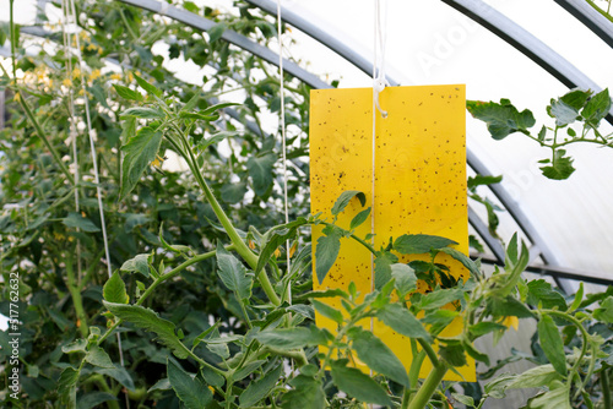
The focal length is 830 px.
The yellow sticky trap at (396, 178) appears at a camera distance of 41.6 in.
Pixel (391, 113) appears at a camera distance of 41.7 in.
Pixel (487, 112) appears at a camera distance of 41.2 in.
Pixel (341, 172) appears at a camera distance of 42.0 in.
Pixel (334, 140) appears at a camera distance of 42.1 in.
The vector from pixel (334, 140) to the yellow sticky trap at (396, 178) has a length of 3.7 in.
